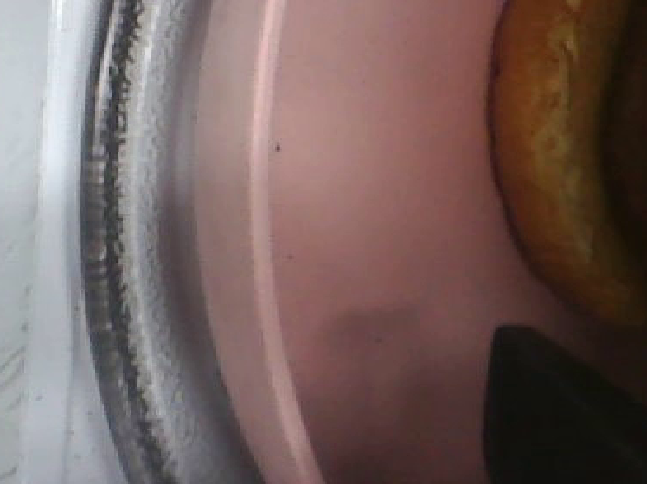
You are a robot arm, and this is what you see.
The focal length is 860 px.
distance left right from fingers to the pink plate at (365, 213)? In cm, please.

right 2.9 centimetres

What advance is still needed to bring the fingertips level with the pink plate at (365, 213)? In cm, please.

5.9 centimetres

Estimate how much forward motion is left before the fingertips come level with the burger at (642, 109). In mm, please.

74 millimetres

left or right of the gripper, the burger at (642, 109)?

right

